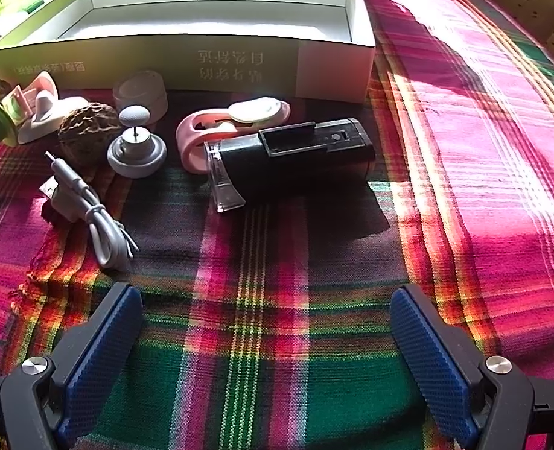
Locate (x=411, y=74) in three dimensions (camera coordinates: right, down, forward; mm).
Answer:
(86, -93, 210)

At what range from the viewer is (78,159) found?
5.63 inches

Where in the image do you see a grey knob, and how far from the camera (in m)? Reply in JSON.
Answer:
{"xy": [137, 149], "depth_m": 0.141}

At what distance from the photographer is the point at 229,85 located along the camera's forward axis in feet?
0.602

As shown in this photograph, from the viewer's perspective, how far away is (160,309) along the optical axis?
0.389 feet

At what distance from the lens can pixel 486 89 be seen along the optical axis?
0.207 m

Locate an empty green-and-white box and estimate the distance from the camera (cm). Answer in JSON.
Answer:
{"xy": [181, 52], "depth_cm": 16.8}

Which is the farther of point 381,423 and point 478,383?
point 381,423

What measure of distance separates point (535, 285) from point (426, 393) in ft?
0.260

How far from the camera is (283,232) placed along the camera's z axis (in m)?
0.139

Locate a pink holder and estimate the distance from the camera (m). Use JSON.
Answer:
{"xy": [233, 125], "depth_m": 0.148}

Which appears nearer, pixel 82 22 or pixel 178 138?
pixel 178 138

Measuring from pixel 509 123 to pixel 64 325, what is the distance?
0.246 m

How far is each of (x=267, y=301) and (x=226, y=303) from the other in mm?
14

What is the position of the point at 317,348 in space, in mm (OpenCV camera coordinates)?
(13, 39, 112)

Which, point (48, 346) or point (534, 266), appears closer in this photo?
point (48, 346)

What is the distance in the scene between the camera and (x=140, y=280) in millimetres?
123

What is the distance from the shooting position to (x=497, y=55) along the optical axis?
0.795 ft

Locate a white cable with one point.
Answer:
[94,215]

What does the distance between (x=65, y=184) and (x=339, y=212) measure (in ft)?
0.365

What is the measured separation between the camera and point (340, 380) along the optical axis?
0.106 metres
